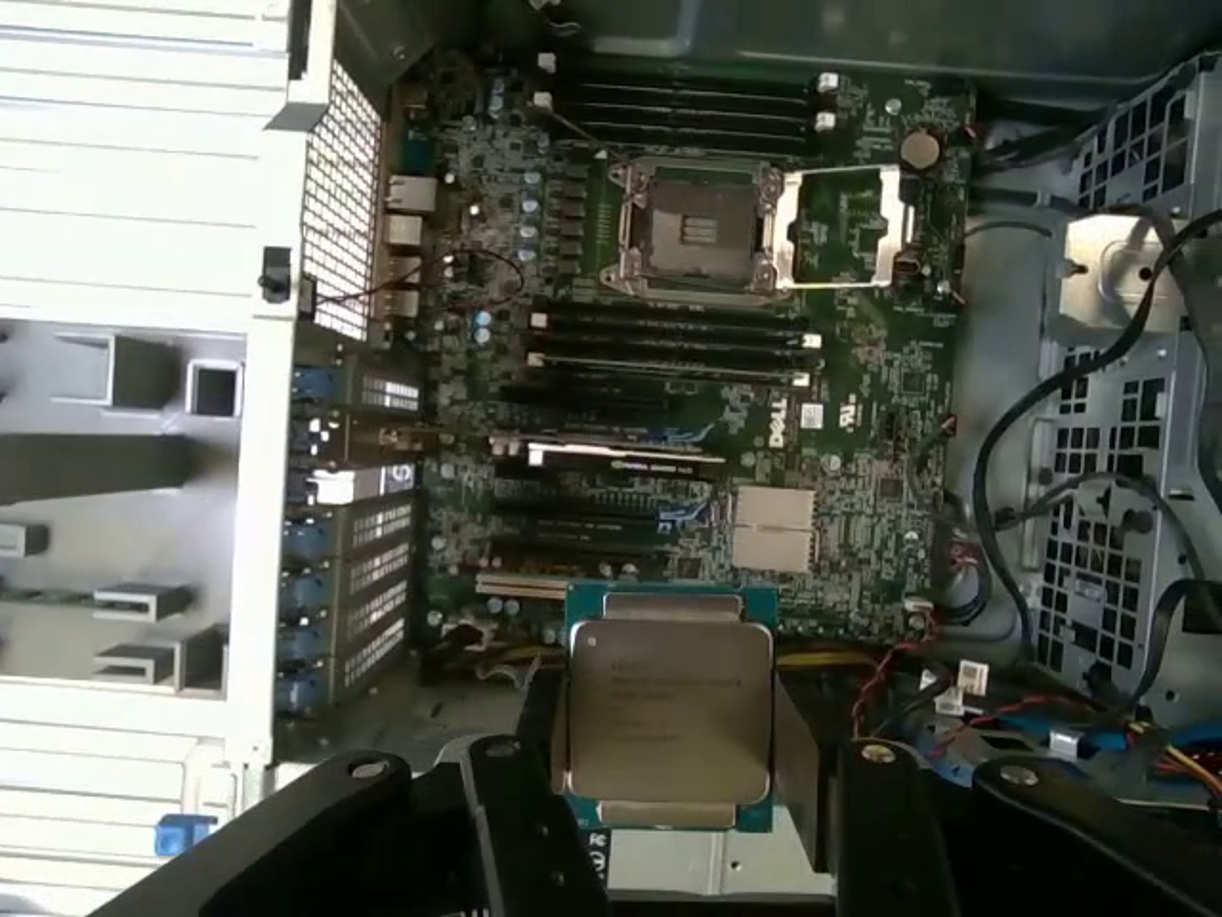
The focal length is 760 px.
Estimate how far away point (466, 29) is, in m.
0.387
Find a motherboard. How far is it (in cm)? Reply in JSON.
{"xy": [680, 319], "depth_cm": 40.5}
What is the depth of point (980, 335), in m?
0.423
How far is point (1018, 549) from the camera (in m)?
0.421
